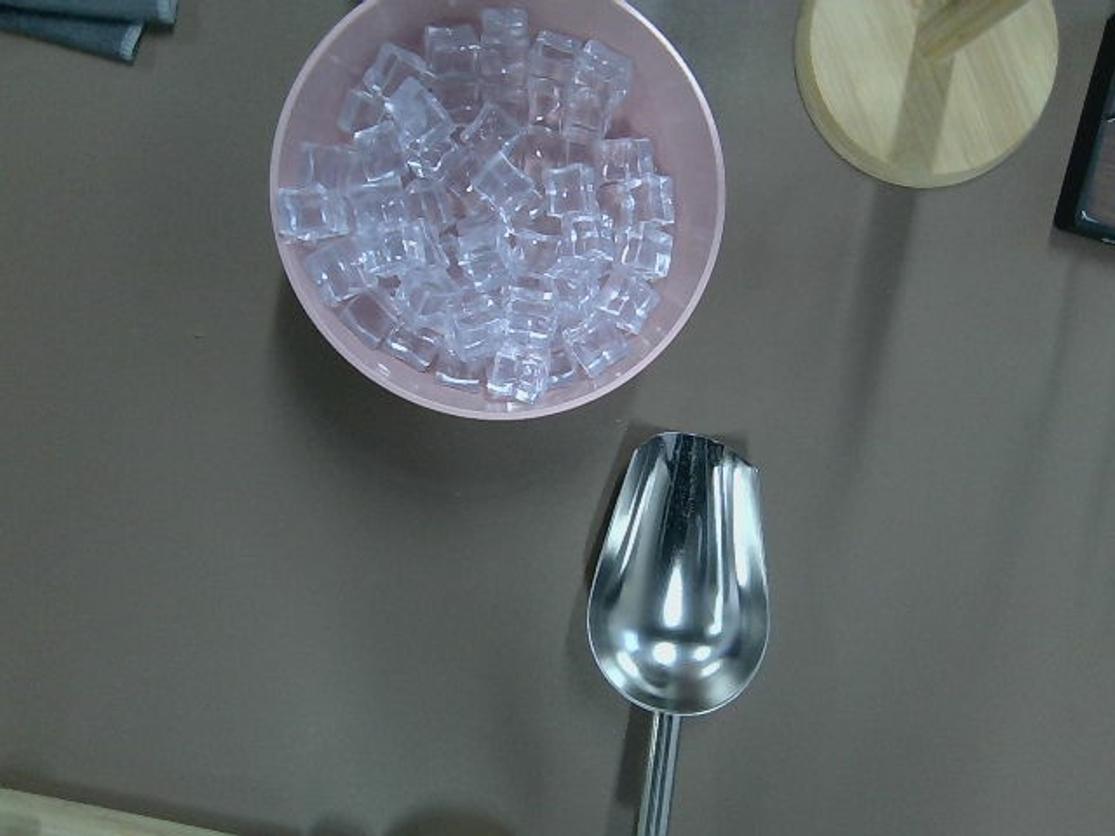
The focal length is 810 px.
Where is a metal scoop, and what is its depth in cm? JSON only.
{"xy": [680, 617], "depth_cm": 43.5}
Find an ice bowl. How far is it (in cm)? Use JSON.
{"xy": [668, 112], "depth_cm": 37.9}
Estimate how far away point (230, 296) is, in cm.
44.1
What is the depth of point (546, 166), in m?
0.41
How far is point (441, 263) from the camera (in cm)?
38.6
